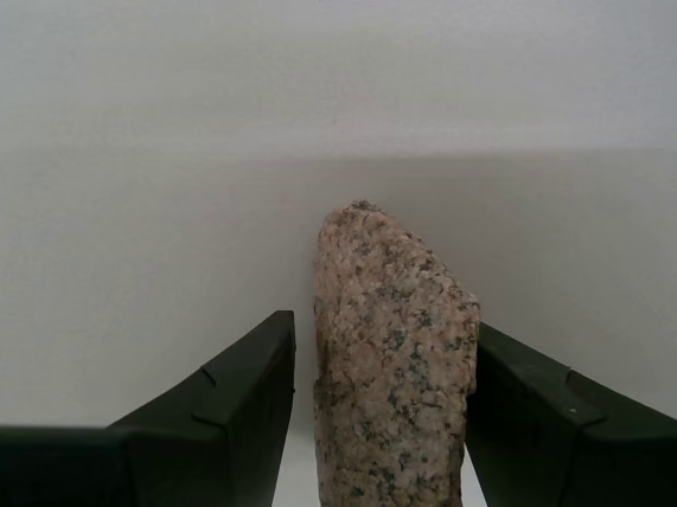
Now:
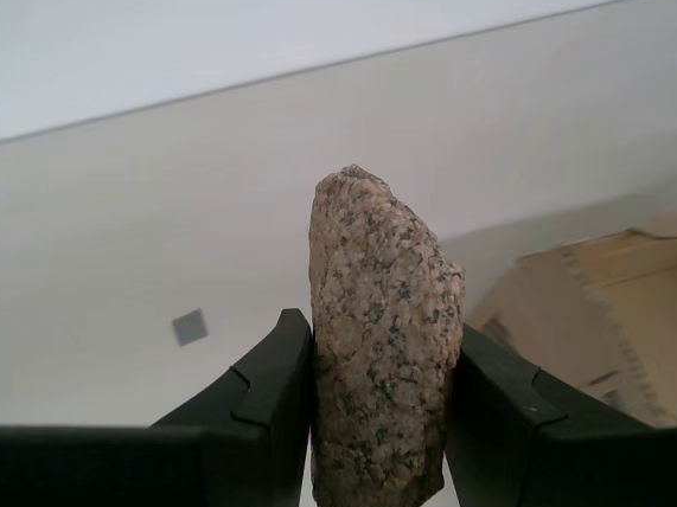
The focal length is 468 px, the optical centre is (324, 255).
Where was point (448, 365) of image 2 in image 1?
on the gripper
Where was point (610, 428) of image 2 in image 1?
on the gripper
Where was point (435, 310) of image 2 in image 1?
moved
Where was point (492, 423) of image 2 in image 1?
on the gripper
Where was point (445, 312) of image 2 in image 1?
moved
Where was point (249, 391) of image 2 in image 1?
on the gripper
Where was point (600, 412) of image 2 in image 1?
on the gripper
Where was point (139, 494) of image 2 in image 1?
on the gripper
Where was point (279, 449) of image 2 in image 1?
on the gripper
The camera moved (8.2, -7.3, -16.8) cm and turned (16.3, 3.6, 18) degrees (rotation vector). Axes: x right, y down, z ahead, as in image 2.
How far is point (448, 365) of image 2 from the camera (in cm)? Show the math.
Match in image 1: it moves with the camera, so can't triangulate
Estimated depth ≈ 7.6 cm
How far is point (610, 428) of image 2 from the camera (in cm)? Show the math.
Match in image 1: it moves with the camera, so can't triangulate
Estimated depth ≈ 5.7 cm
